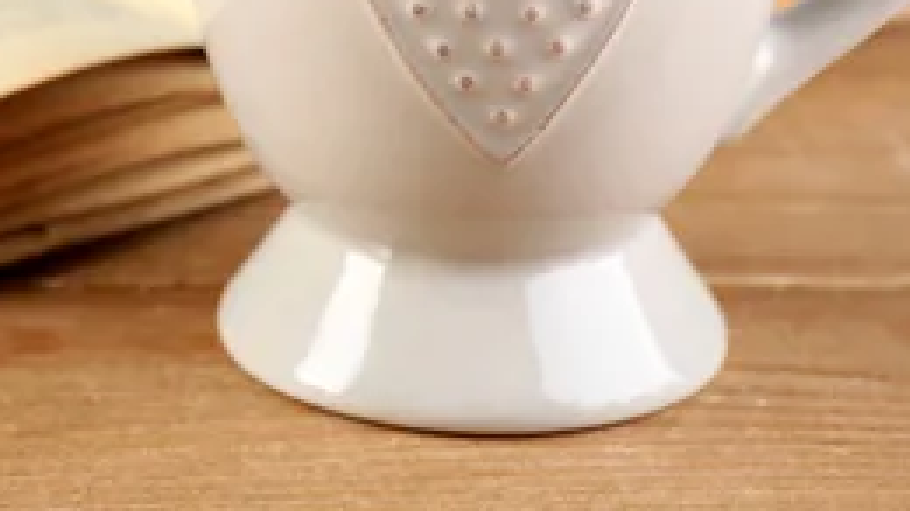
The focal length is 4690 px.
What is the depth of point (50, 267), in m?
0.67
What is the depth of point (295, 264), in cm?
63.8
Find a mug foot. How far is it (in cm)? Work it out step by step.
Position in the image: (474, 330)
Edge pixels: (218, 320), (722, 341)
Span in pixels = √((722 - 218)² + (341 - 320)²) = 504 px
Physical span ≈ 6.7 cm
Distance from the camera = focal length × physical span / span in pixels = 4690 × 6.7 / 504 = 62.3 cm
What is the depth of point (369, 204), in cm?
62.1
